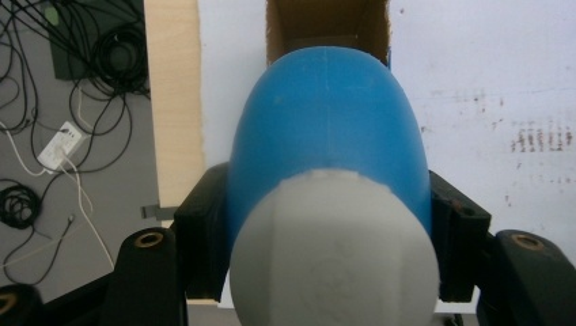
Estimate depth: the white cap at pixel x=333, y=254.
About 5.2 cm

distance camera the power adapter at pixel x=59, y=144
About 117.8 cm

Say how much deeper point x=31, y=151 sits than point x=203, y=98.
About 77.2 cm

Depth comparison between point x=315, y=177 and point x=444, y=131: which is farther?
Point x=444, y=131

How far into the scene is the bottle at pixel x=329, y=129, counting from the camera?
About 6.5 cm

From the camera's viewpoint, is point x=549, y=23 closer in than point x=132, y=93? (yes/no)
Yes

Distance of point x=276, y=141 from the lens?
About 6.8 cm

